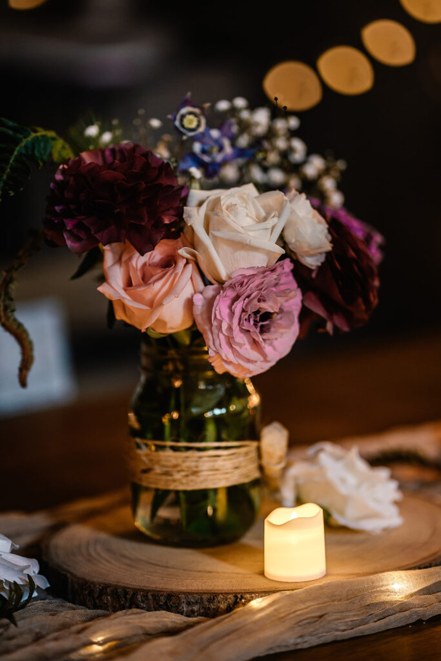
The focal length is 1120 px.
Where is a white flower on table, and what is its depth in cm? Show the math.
Pixel: (343, 488)
Edges: (290, 467), (398, 510)
Span in the image = √((398 - 290)² + (510 - 467)²) = 116 px
Actual span ≈ 7.9 cm
Depth = focal length · actual span / span in the image = 1120 · 7.9 / 116 = 76.3 cm
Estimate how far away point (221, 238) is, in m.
0.655
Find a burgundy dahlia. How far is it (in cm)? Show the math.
Pixel: (113, 199)
Edges: (46, 209), (185, 192)
Span in the image = √((185 - 46)² + (209 - 192)²) = 140 px
Actual span ≈ 8.2 cm
Depth = focal length · actual span / span in the image = 1120 · 8.2 / 140 = 65.6 cm
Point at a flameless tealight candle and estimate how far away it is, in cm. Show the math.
Pixel: (295, 543)
Edges: (291, 580), (299, 505)
Span in the image = √((299 - 291)² + (580 - 505)²) = 75 px
Actual span ≈ 4.5 cm
Depth = focal length · actual span / span in the image = 1120 · 4.5 / 75 = 67.2 cm
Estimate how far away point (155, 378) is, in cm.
73.1
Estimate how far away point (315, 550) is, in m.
0.671
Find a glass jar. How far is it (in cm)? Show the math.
Pixel: (198, 423)
Edges: (183, 348), (200, 546)
Span in the image = √((200 - 183)² + (546 - 348)²) = 199 px
Actual span ≈ 12.9 cm
Depth = focal length · actual span / span in the image = 1120 · 12.9 / 199 = 72.6 cm
